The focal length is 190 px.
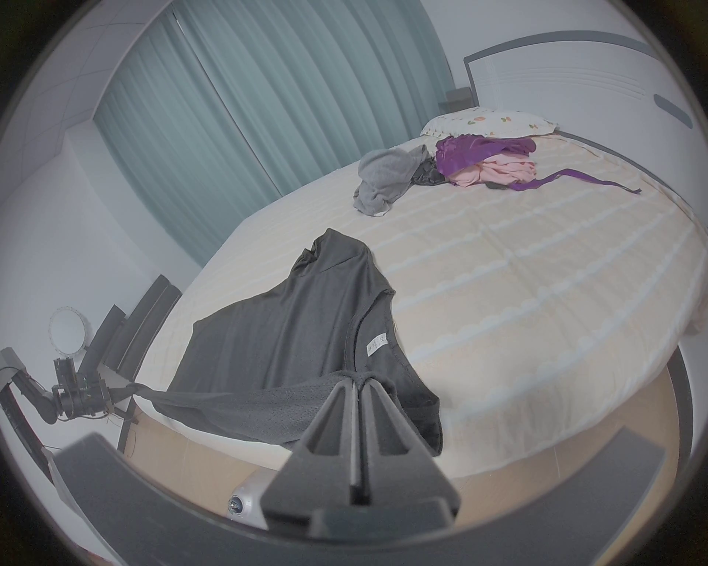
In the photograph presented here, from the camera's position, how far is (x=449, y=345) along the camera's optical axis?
0.645ft

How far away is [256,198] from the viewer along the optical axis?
5.316 ft

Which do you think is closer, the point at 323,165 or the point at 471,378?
the point at 471,378

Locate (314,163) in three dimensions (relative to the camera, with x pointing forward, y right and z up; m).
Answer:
(1.433, -0.329, 1.004)

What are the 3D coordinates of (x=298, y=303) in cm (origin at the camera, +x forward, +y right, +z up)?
(34.6, -10.2, -3.8)

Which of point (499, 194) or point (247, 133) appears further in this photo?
point (247, 133)

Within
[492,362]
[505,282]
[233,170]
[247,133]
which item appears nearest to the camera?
[492,362]

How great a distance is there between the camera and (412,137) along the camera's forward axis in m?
1.312

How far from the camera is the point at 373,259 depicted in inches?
14.00

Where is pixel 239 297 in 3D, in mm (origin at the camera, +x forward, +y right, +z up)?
(484, -319, -40)

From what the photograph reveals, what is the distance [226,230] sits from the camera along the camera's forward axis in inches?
73.47

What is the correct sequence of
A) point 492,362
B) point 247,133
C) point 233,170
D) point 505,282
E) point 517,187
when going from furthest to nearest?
point 233,170 → point 247,133 → point 517,187 → point 505,282 → point 492,362

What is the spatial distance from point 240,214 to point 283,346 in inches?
77.50

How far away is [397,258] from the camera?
330 mm

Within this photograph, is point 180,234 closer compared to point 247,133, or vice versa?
point 247,133

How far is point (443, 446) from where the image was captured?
0.436 ft

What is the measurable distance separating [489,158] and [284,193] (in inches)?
65.92

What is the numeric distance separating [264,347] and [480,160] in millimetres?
608

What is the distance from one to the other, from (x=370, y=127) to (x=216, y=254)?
57.57 inches

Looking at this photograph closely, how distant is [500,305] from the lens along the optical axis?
0.196m

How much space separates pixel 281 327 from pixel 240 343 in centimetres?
11.1

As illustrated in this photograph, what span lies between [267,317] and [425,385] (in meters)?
0.314

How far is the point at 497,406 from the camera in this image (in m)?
0.133
